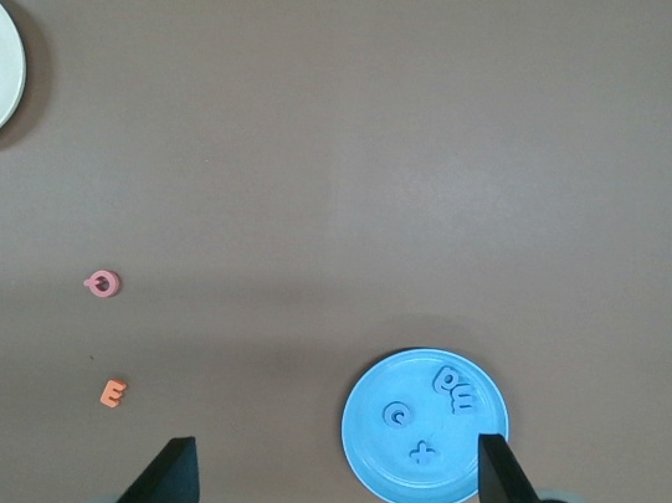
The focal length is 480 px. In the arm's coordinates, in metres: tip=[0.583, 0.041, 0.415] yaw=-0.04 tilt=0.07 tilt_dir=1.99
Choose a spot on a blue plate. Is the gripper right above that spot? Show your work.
Blue plate: pixel (420, 409)
Spot straight below the gripper: (368, 300)
Gap right in the image ≈ 0.061 m
Gap up in the image ≈ -0.135 m
Image right, in the arm's axes = (cos(yaw), sin(yaw)) = (cos(-0.04), sin(-0.04)) = (0.999, -0.040)
Image up, in the arm's axes = (-sin(yaw), cos(yaw)) = (0.040, 0.999)
Move = gap right × image right + gap up × image up = 0.061 × (0.999, -0.040) + (-0.135) × (0.040, 0.999) = (0.056, -0.137) m
Target = tip + move = (0.583, 0.041) + (0.056, -0.137) = (0.639, -0.096) m
Distance to move = √(0.056² + (-0.137)²) = 0.148 m
Lined up (within 0.02 m)? 0.148 ≥ 0.02, so no
